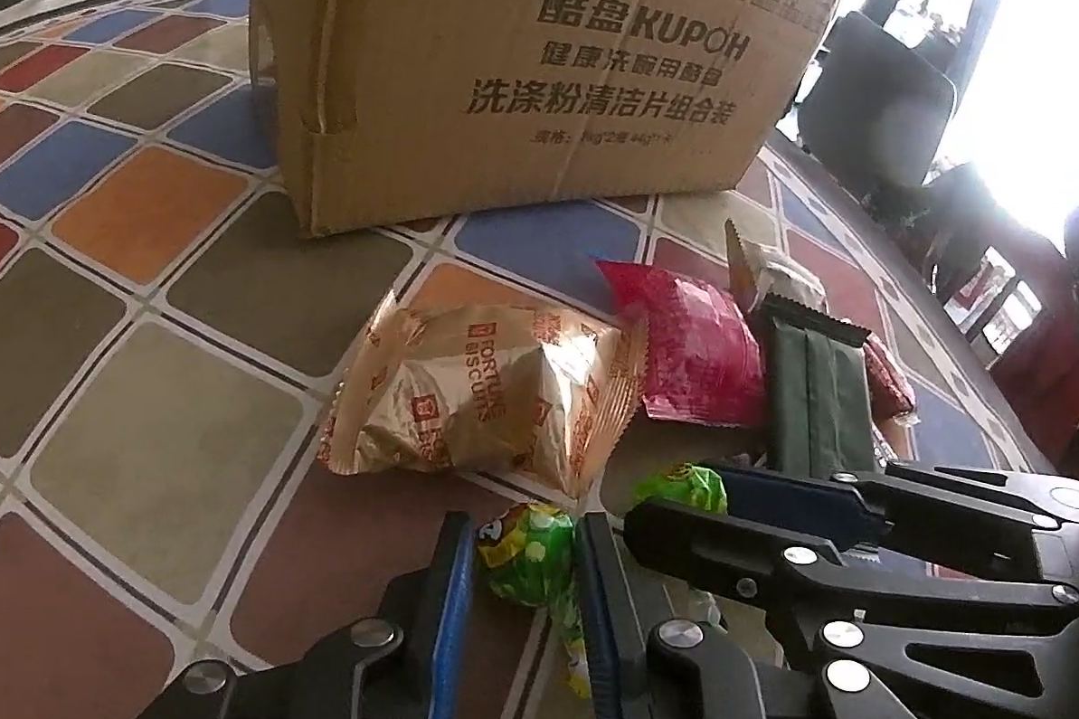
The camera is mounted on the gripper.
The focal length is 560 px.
### Estimate the actual length of the gold packet at pixel (497, 388).
3.0 inches.

### What distance separates the cardboard box at pixel (497, 4) from the gold packet at pixel (497, 388)?
4.3 inches.

### If I'm looking through this camera, how far away is the gold packet at pixel (497, 388)?
5.0 inches.

### Set the gripper width for the gold packet at pixel (497, 388): how wide is it?
1.6 inches.

### What's the camera's distance to the cardboard box?
5.2 inches.

